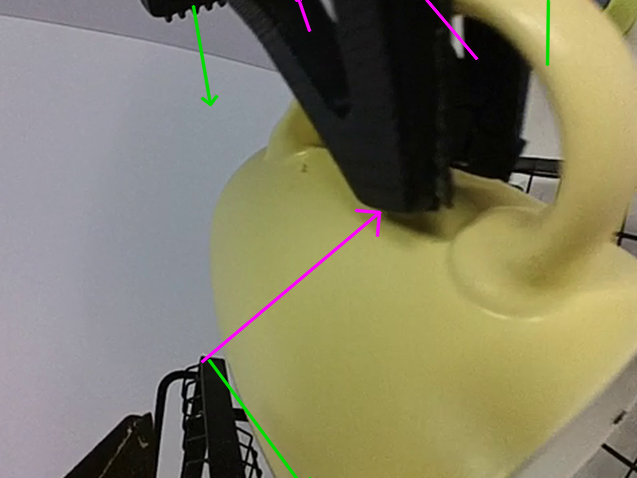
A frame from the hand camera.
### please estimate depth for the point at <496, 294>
That's 50 millimetres.

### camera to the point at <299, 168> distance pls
I'd estimate 91 millimetres.

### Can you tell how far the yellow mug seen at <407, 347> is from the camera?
Approximately 55 millimetres.

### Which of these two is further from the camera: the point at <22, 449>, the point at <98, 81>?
Looks like the point at <98, 81>.

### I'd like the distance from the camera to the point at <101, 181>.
It's 552 millimetres away.

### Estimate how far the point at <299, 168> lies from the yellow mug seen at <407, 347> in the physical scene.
It comes to 48 millimetres.

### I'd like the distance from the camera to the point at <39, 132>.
I'd say 541 millimetres.

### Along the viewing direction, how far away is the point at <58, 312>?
About 478 millimetres.

